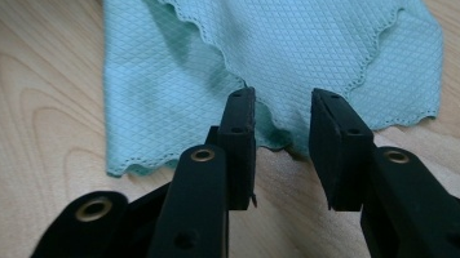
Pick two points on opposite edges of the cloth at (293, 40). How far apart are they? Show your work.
Real size ≈ 14.8 cm
Edge pixels: (105, 60), (439, 26)
Size in the image = sqrt((439 - 105)^2 + (60 - 26)^2) = 336 px
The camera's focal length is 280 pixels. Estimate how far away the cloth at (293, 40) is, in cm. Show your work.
Distance from the camera = focal length * real size / size in the image = 280 * 14.8 / 336 = 12.3 cm
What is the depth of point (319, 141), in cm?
8.5
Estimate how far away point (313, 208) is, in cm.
10.5
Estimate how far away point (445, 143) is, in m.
0.114
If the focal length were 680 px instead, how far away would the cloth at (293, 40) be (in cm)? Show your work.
Distance from the camera = focal length * real size / size in the image = 680 * 14.8 / 336 = 30.0 cm
